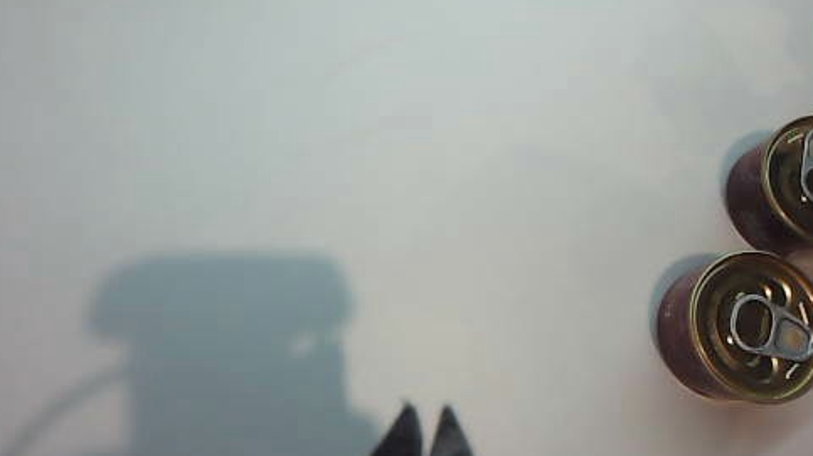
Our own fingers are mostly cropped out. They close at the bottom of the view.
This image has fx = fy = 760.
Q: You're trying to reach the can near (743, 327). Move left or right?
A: right
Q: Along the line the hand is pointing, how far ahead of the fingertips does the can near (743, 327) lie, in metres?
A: roughly 0.145 m
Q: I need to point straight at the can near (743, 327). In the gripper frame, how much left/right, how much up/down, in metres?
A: right: 0.096 m and down: 0.118 m
